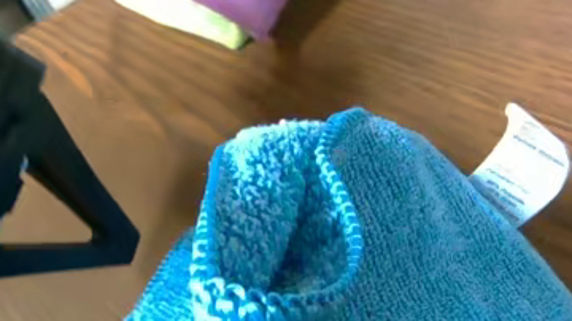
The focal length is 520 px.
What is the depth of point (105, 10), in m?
0.407
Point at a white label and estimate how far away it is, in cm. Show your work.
Pixel: (526, 161)
Endpoints: (496, 146), (555, 197)
Size in pixels = √((555 − 496)² + (197 − 146)²) = 78 px
True size ≈ 3.2 cm
Distance from the camera = focal length × true size ÷ size in pixels = 520 × 3.2 ÷ 78 = 21.3 cm
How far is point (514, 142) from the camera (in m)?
0.230
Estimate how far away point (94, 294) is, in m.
0.273
